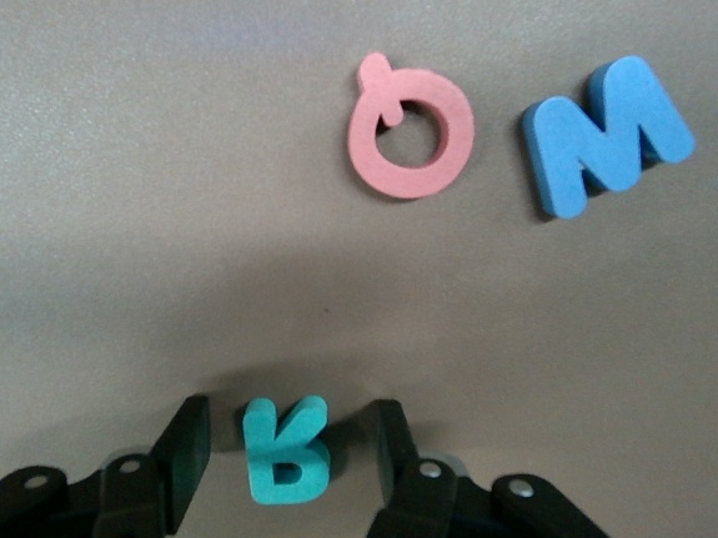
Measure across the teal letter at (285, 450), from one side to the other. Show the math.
Real size: about 2.4 cm
Opposite edges: (246, 453), (326, 448)
Size in the image = sqrt((326 - 246)^2 + (453 - 448)^2) = 80 px
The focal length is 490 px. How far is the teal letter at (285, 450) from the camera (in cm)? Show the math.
Distance from the camera = focal length * real size / size in the image = 490 * 2.4 / 80 = 14.7 cm
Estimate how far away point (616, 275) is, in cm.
13.9
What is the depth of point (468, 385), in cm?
14.8
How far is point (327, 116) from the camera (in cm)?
13.0
